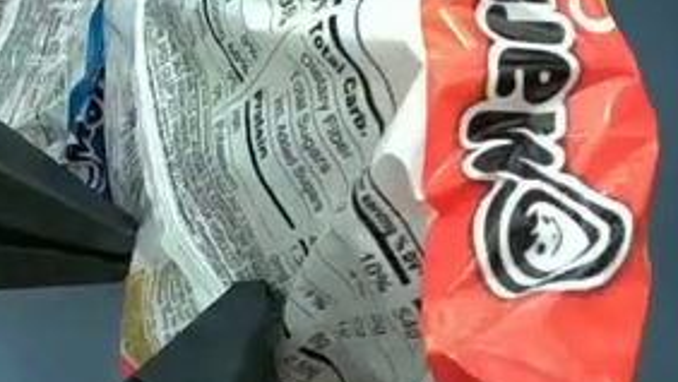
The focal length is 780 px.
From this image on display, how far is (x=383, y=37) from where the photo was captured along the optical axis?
8.4 cm

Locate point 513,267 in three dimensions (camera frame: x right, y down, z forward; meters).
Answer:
(0.016, 0.007, 0.072)

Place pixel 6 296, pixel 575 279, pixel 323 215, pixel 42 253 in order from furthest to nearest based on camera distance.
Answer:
pixel 6 296, pixel 42 253, pixel 323 215, pixel 575 279

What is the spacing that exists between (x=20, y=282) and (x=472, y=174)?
0.09 meters

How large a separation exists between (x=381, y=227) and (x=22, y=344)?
15.0 centimetres

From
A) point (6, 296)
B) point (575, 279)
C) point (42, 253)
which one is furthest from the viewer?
point (6, 296)

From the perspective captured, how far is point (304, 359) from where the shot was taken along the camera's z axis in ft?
0.32

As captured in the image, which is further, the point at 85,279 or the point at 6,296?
the point at 6,296

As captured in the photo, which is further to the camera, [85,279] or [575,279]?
[85,279]

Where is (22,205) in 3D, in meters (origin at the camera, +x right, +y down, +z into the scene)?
(-0.055, 0.003, 0.133)

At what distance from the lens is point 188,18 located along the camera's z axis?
12.1 centimetres

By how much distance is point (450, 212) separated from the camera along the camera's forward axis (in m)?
0.07

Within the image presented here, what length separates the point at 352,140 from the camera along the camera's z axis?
8.9 centimetres

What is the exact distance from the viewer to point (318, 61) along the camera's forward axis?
93 mm

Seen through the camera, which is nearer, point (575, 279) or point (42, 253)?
point (575, 279)

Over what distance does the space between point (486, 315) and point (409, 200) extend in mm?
14

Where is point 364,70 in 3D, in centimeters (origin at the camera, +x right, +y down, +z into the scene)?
(0.3, -1.3, 8.6)

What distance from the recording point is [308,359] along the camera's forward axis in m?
0.10

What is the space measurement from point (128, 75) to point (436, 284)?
0.299 feet

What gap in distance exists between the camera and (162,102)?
12.6 centimetres

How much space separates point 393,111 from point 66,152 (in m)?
0.12

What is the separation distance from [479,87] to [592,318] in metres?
0.02

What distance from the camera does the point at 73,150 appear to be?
17.3 centimetres
